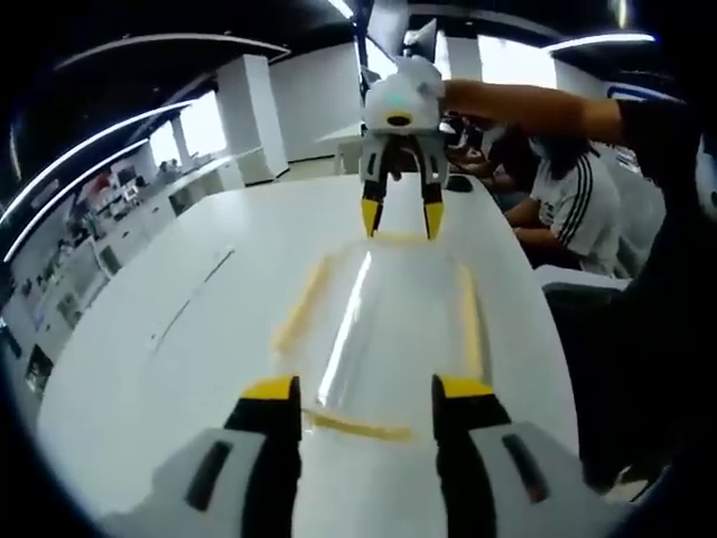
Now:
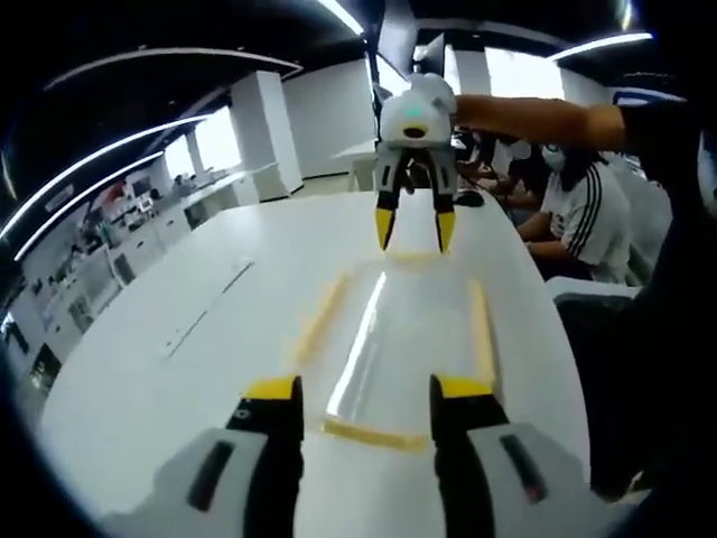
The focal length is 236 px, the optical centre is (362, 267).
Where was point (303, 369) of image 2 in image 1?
[289, 359]
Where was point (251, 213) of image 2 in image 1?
[236, 198]
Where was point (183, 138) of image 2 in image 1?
[168, 124]
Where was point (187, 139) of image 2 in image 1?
[172, 125]
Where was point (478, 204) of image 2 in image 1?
[467, 190]
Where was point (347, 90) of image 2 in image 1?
[335, 73]
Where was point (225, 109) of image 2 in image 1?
[211, 94]
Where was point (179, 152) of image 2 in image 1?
[164, 138]
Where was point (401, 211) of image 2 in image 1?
[388, 198]
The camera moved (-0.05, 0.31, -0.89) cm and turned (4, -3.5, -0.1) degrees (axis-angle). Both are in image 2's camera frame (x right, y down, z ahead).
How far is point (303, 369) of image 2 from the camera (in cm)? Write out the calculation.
Match in image 1: (289, 359)
Lens distortion: too large to triangulate
Depth by eye ≈ 24.7 cm
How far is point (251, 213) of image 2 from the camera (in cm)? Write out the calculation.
Match in image 1: (236, 198)
Lens distortion: too large to triangulate
Depth by eye ≈ 84.0 cm
